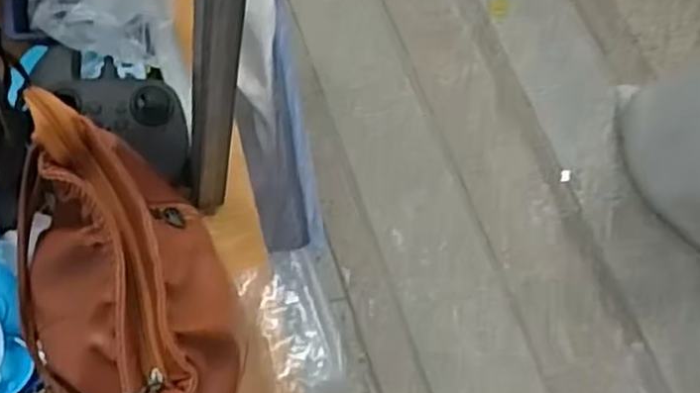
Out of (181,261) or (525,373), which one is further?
(525,373)

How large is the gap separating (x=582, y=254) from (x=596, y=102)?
345 mm

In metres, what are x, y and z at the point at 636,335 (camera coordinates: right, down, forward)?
(0.477, 0.237, 1.361)

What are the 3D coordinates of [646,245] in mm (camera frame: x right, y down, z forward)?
(506, 89, 1406)

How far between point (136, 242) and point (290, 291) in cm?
17.1

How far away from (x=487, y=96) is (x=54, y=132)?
121.7 centimetres

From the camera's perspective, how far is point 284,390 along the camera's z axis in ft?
1.865

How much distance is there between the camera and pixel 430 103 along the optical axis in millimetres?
1550

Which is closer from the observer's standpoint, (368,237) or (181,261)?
(181,261)

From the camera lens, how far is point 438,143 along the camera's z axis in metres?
1.514

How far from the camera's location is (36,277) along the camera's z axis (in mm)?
509

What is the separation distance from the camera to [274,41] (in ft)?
3.580

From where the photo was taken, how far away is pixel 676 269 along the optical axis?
4.530 feet

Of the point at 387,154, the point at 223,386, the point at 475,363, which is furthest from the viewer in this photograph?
the point at 387,154

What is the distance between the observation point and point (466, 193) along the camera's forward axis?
1480 mm

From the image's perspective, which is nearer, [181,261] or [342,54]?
[181,261]

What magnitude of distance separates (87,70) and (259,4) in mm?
506

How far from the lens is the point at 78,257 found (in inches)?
18.47

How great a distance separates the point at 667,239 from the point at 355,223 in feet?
1.745

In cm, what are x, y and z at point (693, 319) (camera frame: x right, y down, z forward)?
(55.6, 20.5, 133.6)

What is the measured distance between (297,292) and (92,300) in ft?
0.605

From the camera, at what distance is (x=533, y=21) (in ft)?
5.510

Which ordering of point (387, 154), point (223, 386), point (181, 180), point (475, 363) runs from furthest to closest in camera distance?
point (387, 154), point (475, 363), point (181, 180), point (223, 386)
